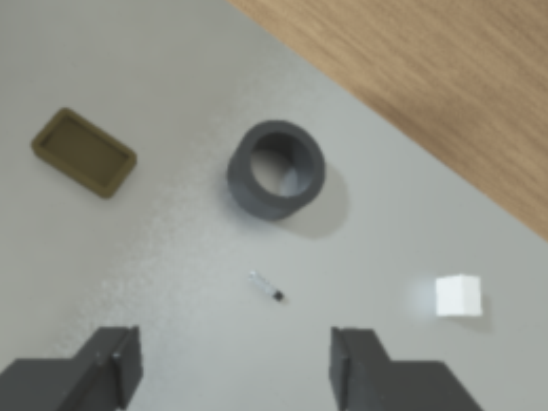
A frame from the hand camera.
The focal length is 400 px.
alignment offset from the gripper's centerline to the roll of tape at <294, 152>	right 47 mm, then up 58 mm
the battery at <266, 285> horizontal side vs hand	right
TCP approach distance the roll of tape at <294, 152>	369 mm
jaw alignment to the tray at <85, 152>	left 181 mm, then up 60 mm
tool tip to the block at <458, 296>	439 mm
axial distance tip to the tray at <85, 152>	308 mm
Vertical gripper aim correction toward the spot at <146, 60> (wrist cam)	up
